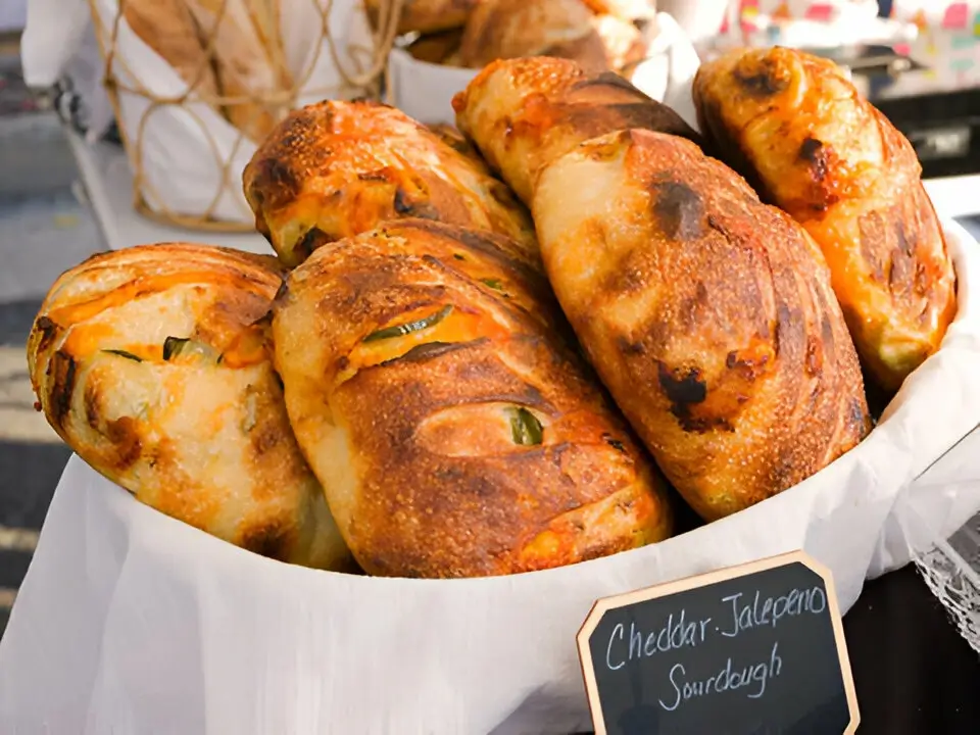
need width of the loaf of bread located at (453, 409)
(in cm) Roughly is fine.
16cm.
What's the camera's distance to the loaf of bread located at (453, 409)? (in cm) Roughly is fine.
79cm.
